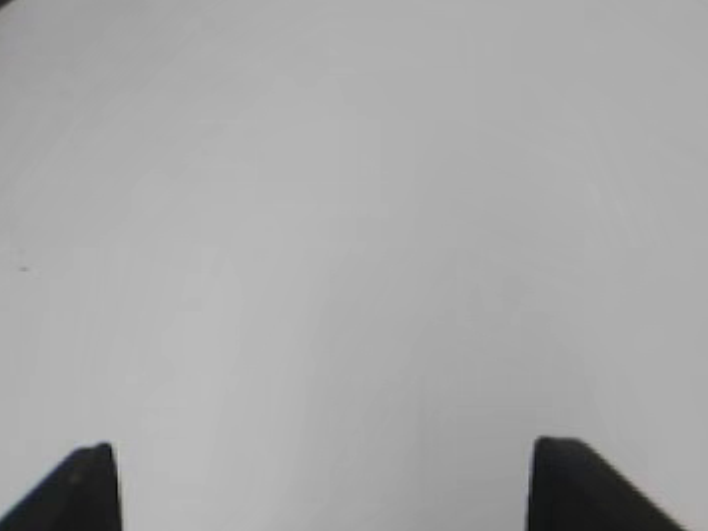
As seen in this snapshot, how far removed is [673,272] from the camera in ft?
1.37

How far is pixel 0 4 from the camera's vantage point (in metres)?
0.50

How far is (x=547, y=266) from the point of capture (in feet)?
1.36

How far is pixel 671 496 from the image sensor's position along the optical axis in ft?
1.17

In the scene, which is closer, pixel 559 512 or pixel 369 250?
pixel 559 512

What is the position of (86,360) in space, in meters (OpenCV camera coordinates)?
(-0.105, 0.037, 0.382)

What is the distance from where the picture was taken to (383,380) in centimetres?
38.2

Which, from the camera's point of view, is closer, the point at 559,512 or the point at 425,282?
the point at 559,512

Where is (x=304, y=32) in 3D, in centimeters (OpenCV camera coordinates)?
(-2.5, -11.6, 49.6)

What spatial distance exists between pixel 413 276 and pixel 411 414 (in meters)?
0.07

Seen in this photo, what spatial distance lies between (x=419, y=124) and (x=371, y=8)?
8.2 centimetres

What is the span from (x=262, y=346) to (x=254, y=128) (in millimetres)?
118

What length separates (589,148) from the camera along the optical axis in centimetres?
45.6

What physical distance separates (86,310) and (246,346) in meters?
0.07

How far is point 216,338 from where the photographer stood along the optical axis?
1.282ft

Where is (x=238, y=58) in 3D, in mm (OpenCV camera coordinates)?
(-57, -101, 483)

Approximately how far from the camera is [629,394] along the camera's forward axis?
0.38 meters

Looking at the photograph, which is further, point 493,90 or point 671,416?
point 493,90

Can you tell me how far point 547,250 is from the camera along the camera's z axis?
1.381 feet

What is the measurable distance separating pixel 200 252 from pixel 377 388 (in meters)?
0.10

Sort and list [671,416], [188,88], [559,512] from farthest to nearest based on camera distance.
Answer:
[188,88] > [671,416] > [559,512]

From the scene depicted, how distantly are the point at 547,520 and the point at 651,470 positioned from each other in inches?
10.70

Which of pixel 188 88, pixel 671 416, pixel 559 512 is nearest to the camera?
pixel 559 512
